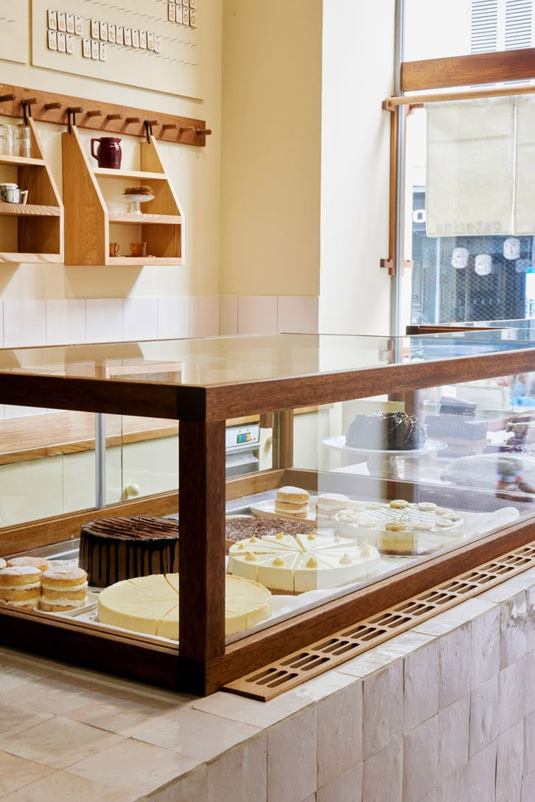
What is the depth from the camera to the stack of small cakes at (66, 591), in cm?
136.1
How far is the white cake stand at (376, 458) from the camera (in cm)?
174.0
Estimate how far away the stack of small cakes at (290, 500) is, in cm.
161.2
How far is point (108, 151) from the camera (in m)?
4.047
